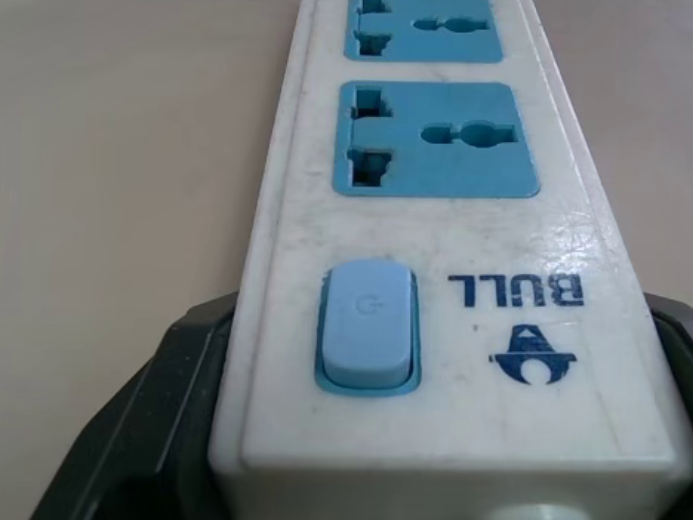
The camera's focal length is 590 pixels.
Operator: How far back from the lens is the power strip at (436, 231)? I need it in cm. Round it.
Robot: around 8 cm
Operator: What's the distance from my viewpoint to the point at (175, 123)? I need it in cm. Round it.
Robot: around 15 cm
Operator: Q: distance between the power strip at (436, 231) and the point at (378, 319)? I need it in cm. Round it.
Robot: around 2 cm
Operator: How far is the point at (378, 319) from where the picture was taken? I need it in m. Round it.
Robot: around 0.07 m
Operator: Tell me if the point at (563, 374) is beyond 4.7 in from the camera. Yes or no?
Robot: no
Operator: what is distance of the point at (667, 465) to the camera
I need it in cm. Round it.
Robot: around 6 cm
